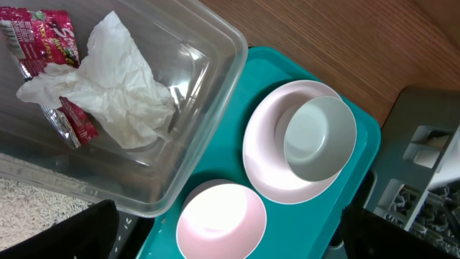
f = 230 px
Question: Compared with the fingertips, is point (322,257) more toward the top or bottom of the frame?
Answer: bottom

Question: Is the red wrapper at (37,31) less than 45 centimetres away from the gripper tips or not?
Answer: yes

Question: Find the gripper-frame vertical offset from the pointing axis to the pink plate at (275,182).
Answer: 15.7 centimetres down

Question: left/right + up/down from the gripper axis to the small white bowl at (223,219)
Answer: 1.1 centimetres left, then 19.2 centimetres down

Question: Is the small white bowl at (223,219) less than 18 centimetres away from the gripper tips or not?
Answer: no

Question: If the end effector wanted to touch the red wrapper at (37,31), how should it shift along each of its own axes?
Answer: 18.3 centimetres left, then 6.0 centimetres up, then 16.7 centimetres forward

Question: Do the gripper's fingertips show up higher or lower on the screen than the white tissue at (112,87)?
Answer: lower

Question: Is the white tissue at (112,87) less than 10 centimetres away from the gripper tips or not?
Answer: no

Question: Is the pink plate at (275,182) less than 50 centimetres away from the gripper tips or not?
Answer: yes

